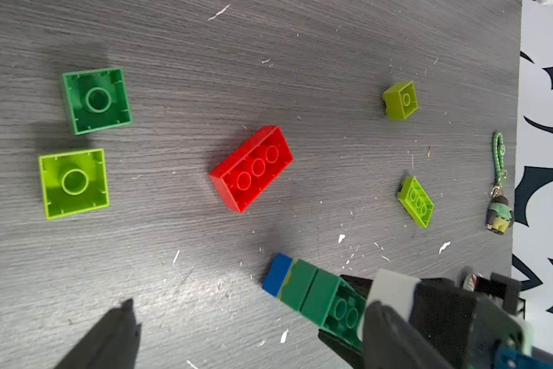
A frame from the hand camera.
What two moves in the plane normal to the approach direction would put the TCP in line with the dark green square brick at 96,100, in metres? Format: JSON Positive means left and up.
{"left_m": 0.084, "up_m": 0.019}
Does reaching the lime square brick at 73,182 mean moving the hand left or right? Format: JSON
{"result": "left"}
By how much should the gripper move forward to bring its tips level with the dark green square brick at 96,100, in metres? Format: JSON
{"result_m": 0.118}
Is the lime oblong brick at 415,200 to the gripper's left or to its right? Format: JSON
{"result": "right"}
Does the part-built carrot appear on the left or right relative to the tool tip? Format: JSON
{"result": "right"}
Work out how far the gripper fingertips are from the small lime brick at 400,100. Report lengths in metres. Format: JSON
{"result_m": 0.334}
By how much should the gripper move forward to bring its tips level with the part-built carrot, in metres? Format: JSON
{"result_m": 0.102}
